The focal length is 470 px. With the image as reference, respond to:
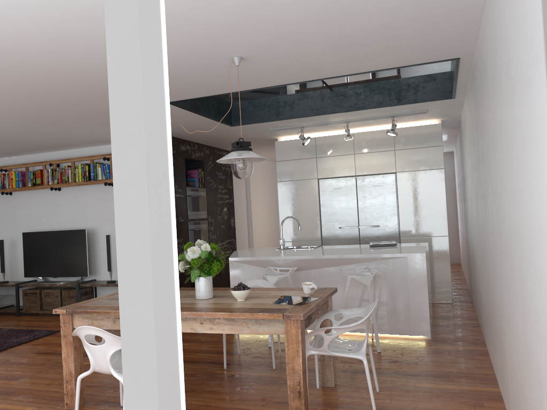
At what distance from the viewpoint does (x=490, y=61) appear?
2744 mm

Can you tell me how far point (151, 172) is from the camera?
1.02 meters

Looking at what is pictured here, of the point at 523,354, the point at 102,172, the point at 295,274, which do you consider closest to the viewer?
the point at 523,354

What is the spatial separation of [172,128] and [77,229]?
7.55 feet

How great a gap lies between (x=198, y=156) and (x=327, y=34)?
4464mm

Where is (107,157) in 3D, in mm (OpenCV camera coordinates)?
(-2423, -688, 6898)

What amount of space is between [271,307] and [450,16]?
216 centimetres

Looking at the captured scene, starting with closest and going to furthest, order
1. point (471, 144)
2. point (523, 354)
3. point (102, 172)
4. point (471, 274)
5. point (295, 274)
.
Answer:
1. point (523, 354)
2. point (471, 144)
3. point (295, 274)
4. point (471, 274)
5. point (102, 172)

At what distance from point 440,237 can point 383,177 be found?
113cm

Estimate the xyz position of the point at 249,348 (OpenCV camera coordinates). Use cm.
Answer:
(-24, 145, 476)

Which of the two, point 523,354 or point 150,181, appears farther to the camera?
point 523,354

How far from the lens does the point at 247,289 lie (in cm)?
334

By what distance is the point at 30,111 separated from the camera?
15.6 feet

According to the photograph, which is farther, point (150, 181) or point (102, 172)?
point (102, 172)

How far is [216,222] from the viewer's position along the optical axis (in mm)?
7779

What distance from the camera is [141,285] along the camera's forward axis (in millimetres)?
1006

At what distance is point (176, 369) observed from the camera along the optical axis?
3.49ft

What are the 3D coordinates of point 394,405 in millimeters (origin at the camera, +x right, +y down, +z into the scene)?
(815, 1355, 3192)

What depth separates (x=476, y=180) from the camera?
4.41m

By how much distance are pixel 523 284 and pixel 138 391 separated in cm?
171

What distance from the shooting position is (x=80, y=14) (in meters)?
2.63

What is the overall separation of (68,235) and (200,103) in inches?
129

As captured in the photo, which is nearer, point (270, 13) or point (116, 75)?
point (116, 75)
